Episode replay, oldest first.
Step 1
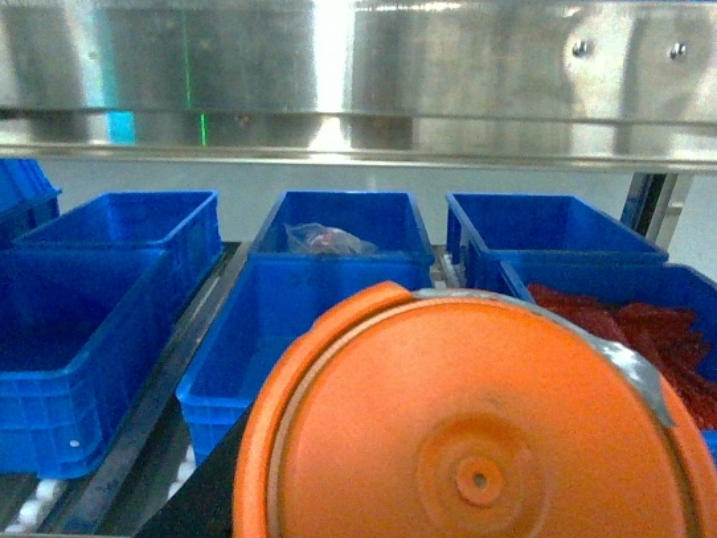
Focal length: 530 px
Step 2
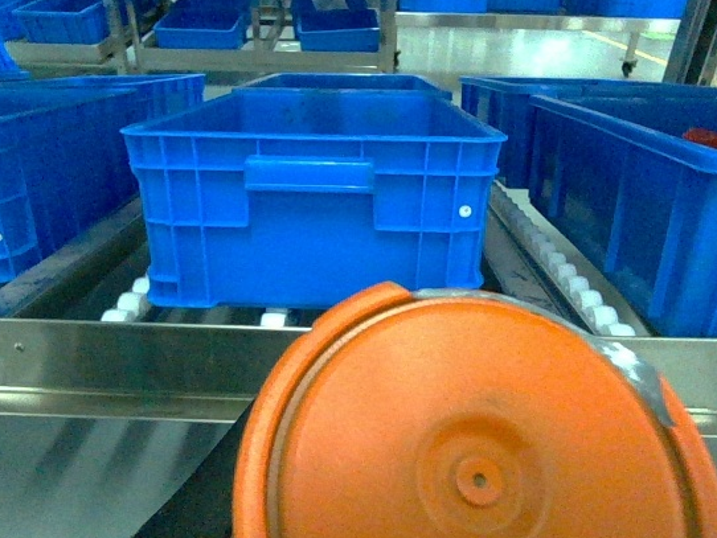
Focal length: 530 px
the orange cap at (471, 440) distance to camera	7.2 cm
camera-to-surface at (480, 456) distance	7.1 cm
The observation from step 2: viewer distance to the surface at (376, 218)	45.0 cm
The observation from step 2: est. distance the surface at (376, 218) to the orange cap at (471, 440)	38.4 cm
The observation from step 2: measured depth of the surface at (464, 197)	44.9 cm
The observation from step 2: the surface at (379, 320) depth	7.5 cm
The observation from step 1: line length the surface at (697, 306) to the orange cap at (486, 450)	102.0 cm
